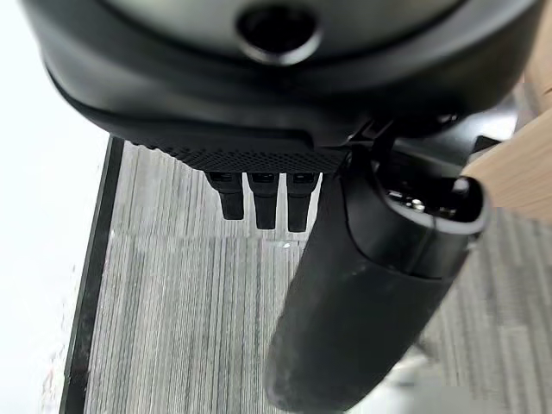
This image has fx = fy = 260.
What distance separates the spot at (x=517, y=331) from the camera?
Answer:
58.2cm
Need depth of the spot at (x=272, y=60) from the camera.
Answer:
4.7cm
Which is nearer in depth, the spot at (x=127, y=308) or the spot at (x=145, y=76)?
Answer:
The spot at (x=145, y=76)
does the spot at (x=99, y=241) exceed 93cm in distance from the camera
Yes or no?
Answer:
No
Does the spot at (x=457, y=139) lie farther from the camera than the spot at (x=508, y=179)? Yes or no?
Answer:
No
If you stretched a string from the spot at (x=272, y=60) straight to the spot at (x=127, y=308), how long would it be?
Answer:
62.3cm
